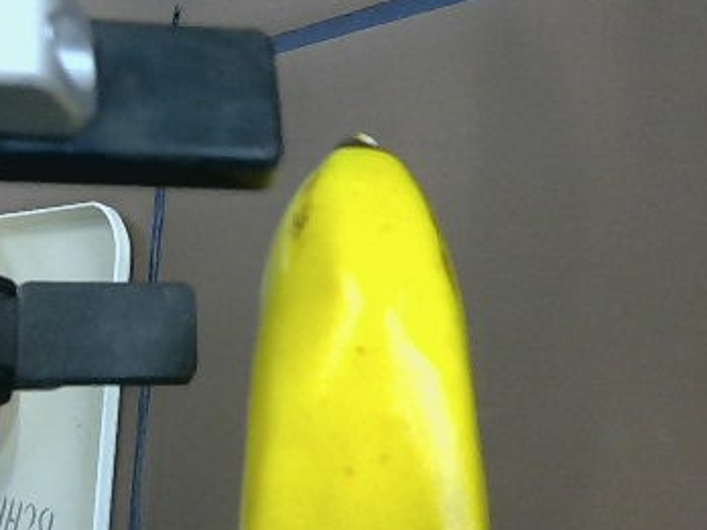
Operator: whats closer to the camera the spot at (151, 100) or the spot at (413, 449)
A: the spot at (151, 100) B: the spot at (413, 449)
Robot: B
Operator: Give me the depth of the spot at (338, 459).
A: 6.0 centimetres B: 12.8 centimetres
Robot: B
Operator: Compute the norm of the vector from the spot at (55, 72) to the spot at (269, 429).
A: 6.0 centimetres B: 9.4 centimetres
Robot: A
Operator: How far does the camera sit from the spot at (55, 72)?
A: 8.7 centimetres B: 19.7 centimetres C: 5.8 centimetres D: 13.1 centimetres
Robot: D
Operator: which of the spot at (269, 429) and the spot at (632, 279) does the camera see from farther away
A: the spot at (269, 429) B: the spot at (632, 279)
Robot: B
